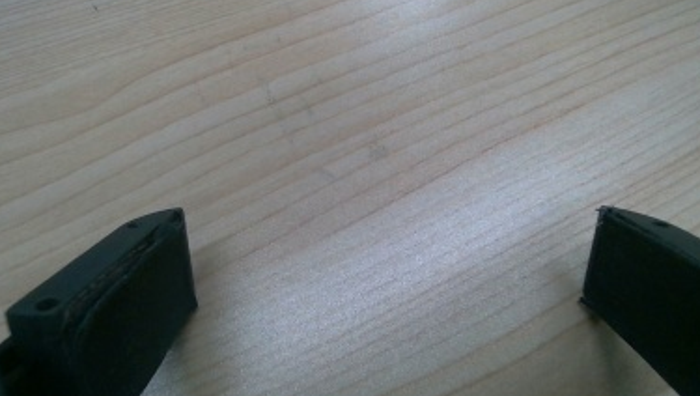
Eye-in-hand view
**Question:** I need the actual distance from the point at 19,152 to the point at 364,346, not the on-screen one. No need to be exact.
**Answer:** 11 centimetres

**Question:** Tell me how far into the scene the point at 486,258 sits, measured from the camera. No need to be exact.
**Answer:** 10 centimetres

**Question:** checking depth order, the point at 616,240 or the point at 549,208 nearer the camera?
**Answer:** the point at 616,240

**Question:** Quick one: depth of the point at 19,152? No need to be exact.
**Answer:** 12 centimetres

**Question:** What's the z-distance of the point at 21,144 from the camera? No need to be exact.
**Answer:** 12 centimetres

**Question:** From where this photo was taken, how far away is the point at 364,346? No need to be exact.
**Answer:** 9 centimetres

